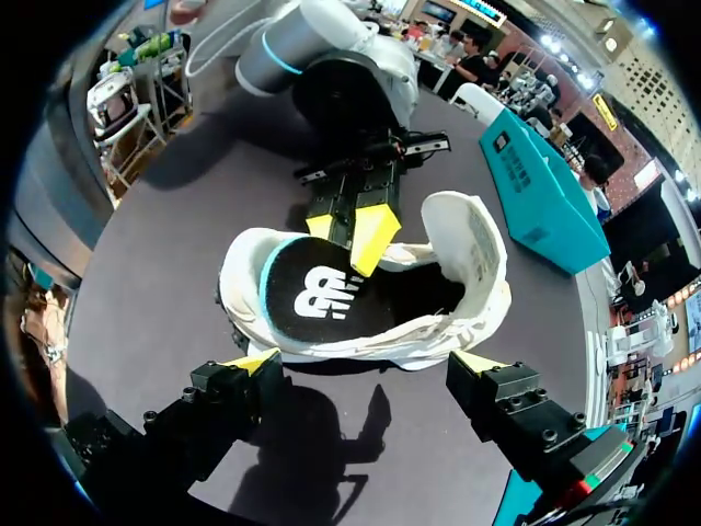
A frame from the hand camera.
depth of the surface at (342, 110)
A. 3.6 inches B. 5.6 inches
B
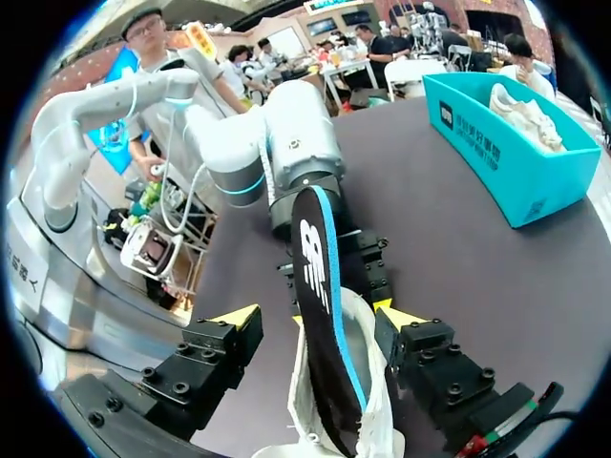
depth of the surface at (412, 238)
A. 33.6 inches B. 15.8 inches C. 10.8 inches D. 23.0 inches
C
